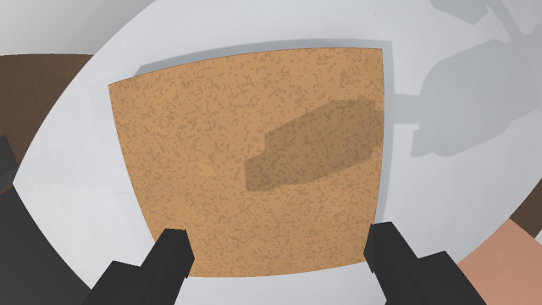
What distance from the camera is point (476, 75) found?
16.8cm

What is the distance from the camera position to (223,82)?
5.61 inches

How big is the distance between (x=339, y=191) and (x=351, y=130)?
5.1 cm

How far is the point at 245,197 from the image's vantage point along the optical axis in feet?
0.561

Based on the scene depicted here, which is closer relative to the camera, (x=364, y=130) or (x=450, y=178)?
(x=364, y=130)

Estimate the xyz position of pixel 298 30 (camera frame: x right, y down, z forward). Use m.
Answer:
(0.022, -0.099, 0.161)

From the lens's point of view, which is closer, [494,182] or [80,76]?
[80,76]

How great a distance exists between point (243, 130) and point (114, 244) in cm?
25.3

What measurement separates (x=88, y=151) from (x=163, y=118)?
13.3 cm

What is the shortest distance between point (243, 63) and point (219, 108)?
35 millimetres

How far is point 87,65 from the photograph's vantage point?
0.160 m

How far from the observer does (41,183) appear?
202 mm

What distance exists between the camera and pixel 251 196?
0.171m

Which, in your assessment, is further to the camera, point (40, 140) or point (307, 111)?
point (40, 140)

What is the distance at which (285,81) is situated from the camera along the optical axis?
5.65 inches

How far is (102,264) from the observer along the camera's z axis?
24.9 centimetres

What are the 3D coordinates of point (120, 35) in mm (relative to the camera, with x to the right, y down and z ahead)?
(-142, -110, 153)
